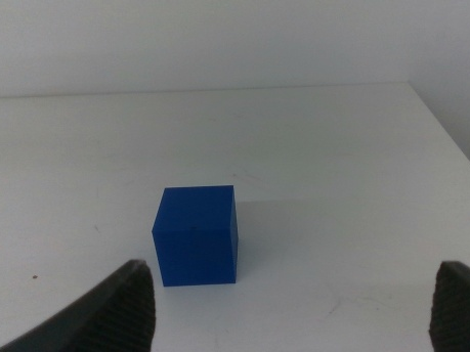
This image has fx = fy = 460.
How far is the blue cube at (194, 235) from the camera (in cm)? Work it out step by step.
Physical size: about 6.9 cm
Edge pixels: (192, 186), (196, 284)
Size in the image = sqrt((196 - 192)^2 + (284 - 186)^2) = 98 px
Distance from the camera = focal length * physical size / size in the image = 460 * 6.9 / 98 = 32.4 cm
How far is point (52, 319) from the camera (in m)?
0.09
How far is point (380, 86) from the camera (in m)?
0.63
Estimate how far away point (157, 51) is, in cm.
60.4
